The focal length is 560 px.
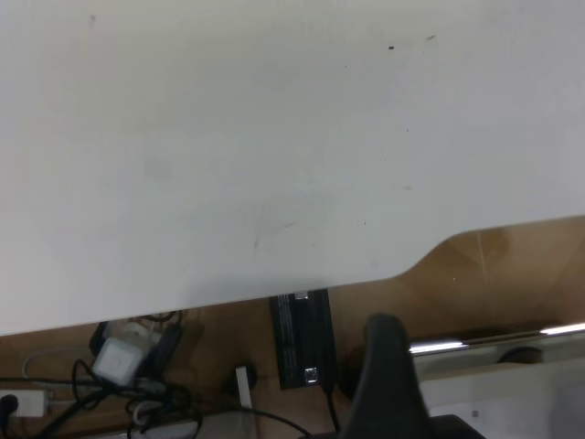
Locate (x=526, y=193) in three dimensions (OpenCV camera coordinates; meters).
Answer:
(0.158, -0.023, 0.393)

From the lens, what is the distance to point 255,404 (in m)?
1.115

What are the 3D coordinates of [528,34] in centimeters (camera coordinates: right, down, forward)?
(16.3, -13.6, 40.0)

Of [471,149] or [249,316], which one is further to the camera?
[249,316]

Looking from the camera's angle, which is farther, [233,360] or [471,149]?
[233,360]

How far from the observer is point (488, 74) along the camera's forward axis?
0.398 meters

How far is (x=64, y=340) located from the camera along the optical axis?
1112 millimetres

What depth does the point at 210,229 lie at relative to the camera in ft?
1.266

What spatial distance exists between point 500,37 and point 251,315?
0.820 metres

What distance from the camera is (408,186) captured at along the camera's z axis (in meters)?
0.391

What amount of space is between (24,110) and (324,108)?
0.207 m

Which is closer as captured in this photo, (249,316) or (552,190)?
(552,190)

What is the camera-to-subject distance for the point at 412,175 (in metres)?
0.392

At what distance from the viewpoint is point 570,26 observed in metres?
0.401

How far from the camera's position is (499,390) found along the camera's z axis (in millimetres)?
893

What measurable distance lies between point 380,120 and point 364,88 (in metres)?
0.025

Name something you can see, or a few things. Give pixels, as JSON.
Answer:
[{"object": "power box", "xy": [119, 361]}]

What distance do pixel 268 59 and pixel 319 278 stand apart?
15.8 cm
